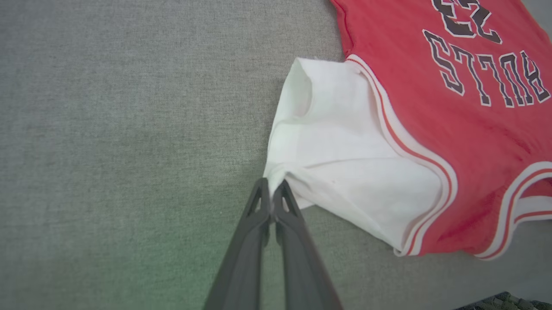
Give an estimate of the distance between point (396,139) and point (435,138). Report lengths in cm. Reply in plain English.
About 3.5 centimetres.

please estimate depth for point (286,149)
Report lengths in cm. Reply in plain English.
Roughly 12.6 centimetres.

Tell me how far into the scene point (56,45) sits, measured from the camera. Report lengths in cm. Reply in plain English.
Roughly 13.3 centimetres.

